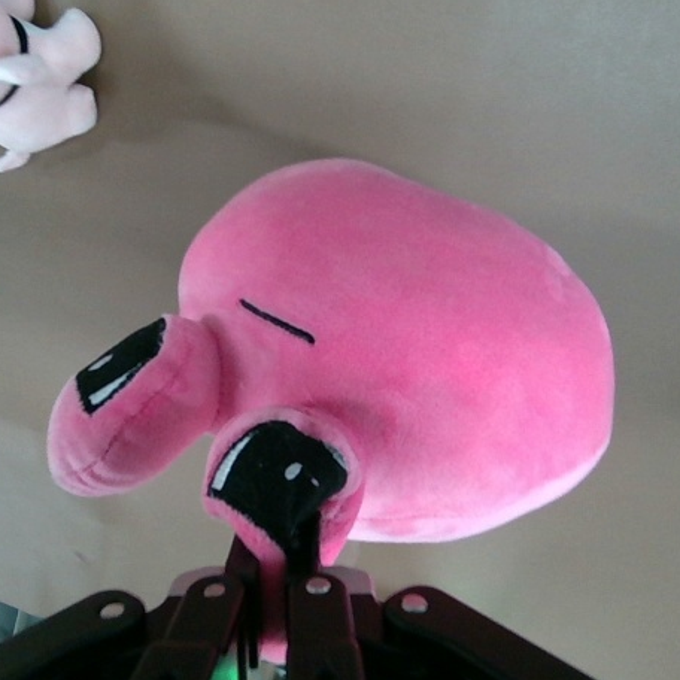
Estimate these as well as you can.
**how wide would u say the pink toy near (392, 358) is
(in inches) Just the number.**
6

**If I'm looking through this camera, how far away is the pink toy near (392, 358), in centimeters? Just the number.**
17

